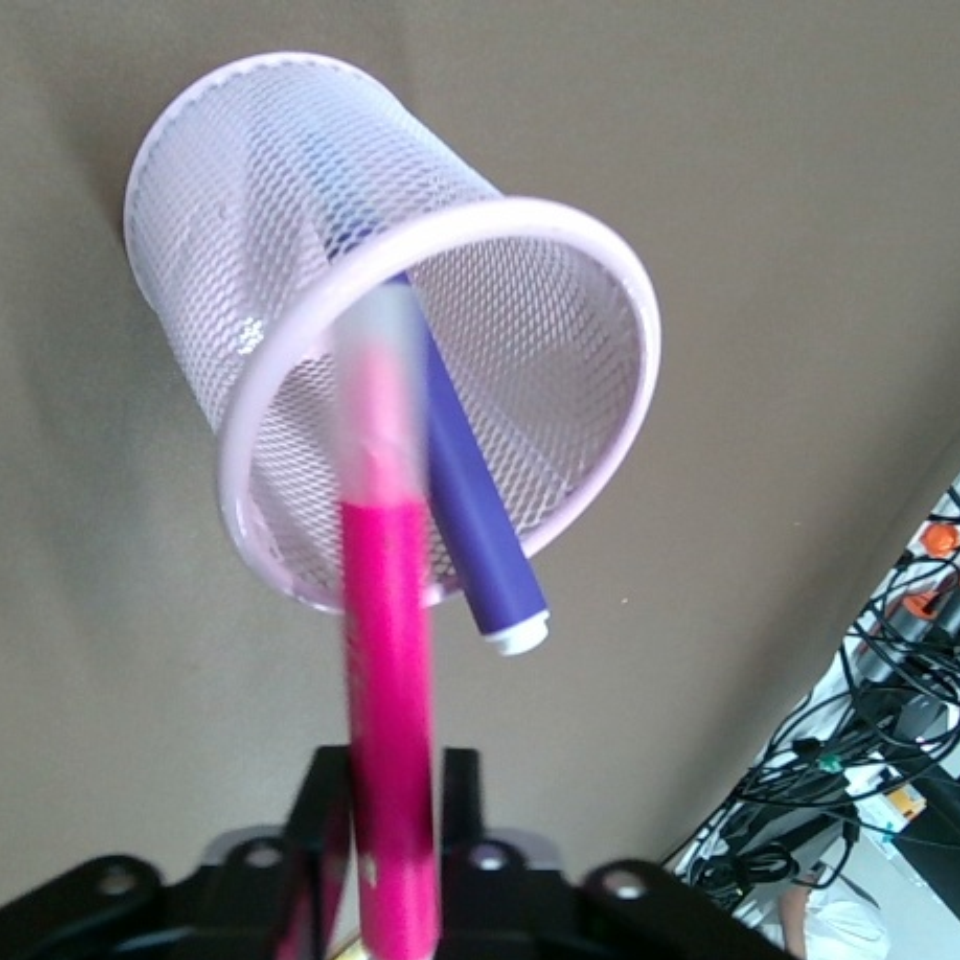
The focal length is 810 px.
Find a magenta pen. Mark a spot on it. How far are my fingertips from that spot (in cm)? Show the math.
Where the fingertips would meet: at (403, 799), depth: about 16.4 cm
Magenta pen: at (379, 335), depth: about 12.4 cm
Ahead = object depth - fingertip depth = 12.4 - 16.4 = -4.0 cm
Right of the fingertips: about -0.1 cm
Down from the fingertips: about -8.6 cm
Total distance = sqrt(ahead^2 + right^2 + down^2) = sqrt((-4.0)^2 + (-0.1)^2 + (-8.6)^2) = 9.5 cm
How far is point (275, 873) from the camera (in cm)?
11.4
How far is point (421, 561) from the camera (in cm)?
13.5
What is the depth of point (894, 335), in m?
0.40
